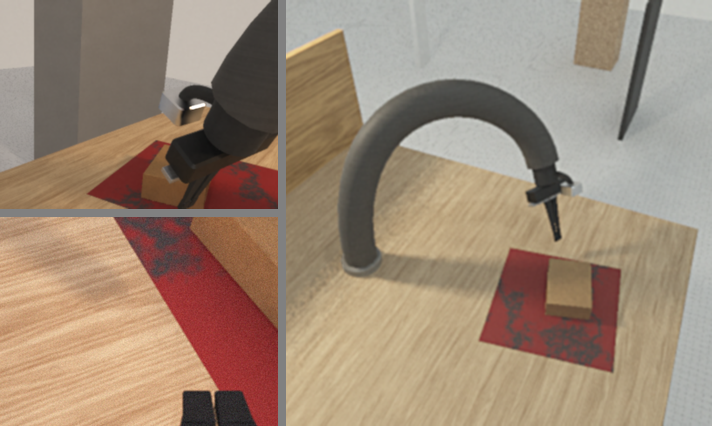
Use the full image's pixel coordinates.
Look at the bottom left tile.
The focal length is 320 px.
The depth of the point at [152, 305] is 0.166 m.
The point at [152, 305] and the point at [130, 312] sit about 0.012 m from each other.
The point at [126, 310] sits 0.165 m from the camera.
Of the point at [98, 367] and the point at [242, 236], the lower depth value goes to the point at [242, 236].
The depth of the point at [130, 312] is 0.165 m.
The range from the camera to the point at [111, 397] is 0.155 m.
The 3D distance between the point at [99, 333] and the point at [98, 367] comes to 0.016 m.
As the crow flies, the point at [111, 397] to the point at [126, 310] is 0.042 m.
